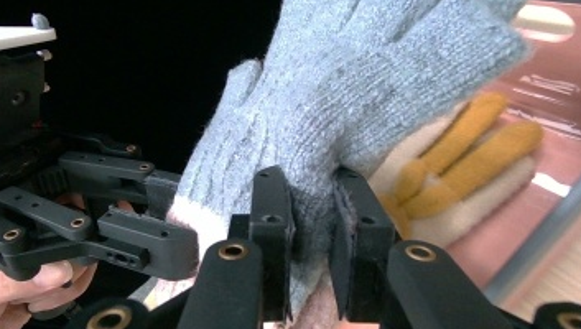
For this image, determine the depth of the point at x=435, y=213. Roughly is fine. about 22 cm
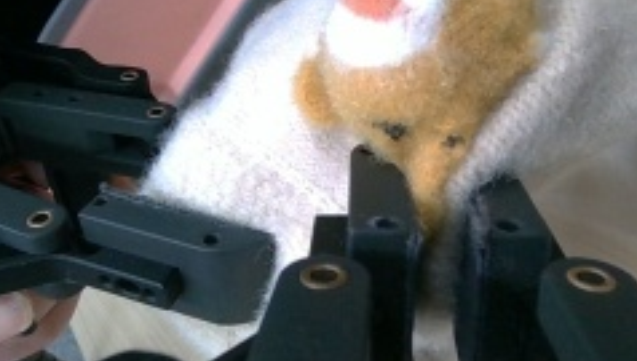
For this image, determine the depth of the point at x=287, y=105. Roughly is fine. about 11 cm
